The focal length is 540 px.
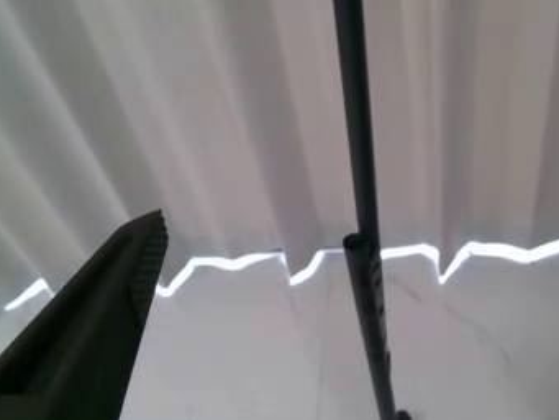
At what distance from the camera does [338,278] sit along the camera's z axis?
1397 mm

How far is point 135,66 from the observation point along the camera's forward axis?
1.151 meters

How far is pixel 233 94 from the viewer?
3.681ft

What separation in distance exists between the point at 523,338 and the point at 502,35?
0.661 m

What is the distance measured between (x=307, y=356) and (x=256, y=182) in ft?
1.422

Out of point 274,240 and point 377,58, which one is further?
point 274,240

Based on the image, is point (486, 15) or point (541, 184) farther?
point (541, 184)

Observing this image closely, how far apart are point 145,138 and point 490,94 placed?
785 millimetres

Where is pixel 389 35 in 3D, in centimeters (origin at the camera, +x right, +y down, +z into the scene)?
(21.9, -34.3, 104.8)

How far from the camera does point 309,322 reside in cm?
131.7

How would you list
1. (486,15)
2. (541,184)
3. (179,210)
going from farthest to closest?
(179,210)
(541,184)
(486,15)

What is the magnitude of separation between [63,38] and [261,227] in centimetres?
62.4

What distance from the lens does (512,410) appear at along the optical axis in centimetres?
103.5

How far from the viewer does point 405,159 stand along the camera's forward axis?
4.035 feet

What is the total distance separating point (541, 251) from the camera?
131.2 centimetres

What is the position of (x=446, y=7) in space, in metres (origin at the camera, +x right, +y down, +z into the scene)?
(0.311, -0.373, 0.975)

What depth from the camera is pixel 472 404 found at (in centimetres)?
106.6

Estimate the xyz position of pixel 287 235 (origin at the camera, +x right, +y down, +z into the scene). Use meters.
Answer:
(0.025, 0.067, 1.365)

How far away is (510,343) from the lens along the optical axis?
114.9cm

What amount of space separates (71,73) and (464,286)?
1.026 m

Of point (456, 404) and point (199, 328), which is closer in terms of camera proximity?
point (456, 404)

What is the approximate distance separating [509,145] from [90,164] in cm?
96.4

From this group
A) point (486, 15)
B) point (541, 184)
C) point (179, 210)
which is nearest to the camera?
point (486, 15)
